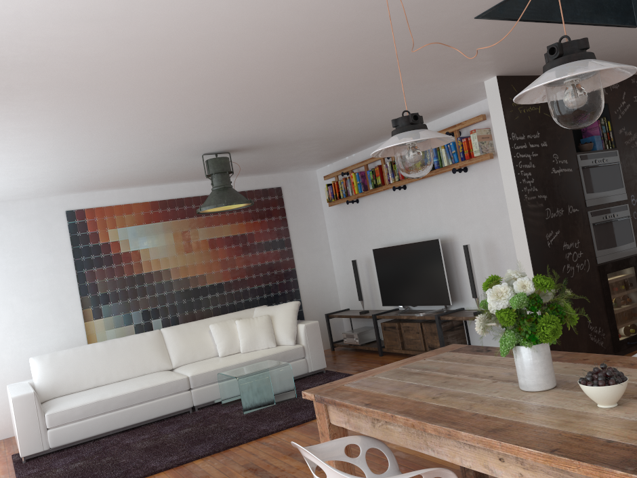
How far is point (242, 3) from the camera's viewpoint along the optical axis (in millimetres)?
2653

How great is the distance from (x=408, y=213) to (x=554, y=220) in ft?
7.06

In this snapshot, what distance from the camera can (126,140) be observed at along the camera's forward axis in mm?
4802

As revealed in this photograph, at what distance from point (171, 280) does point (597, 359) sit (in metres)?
5.75

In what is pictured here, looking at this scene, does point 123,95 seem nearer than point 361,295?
Yes

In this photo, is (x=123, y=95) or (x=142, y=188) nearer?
(x=123, y=95)

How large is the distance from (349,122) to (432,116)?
0.98 metres

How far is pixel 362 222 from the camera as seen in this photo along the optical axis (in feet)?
25.4

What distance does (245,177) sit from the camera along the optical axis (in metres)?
8.03

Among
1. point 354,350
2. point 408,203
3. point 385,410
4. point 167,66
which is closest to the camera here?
point 385,410

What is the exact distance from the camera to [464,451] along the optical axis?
196 centimetres

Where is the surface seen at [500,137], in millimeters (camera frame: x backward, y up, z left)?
(-4889, 825, -1487)

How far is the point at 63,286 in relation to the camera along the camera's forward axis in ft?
22.3

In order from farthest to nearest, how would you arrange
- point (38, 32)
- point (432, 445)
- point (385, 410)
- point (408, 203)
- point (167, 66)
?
point (408, 203) > point (167, 66) > point (38, 32) > point (385, 410) > point (432, 445)

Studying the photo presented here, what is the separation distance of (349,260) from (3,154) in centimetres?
465

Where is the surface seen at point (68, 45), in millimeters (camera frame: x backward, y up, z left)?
(-2781, 896, 1153)

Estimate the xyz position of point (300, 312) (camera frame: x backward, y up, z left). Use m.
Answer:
(-8.20, -1.00, 0.24)

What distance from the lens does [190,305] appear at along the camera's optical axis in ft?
24.5

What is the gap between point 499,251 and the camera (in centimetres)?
579

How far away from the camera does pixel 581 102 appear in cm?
184

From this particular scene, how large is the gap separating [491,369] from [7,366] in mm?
5662

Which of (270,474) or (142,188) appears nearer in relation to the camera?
(270,474)

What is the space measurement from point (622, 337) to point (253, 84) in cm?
384
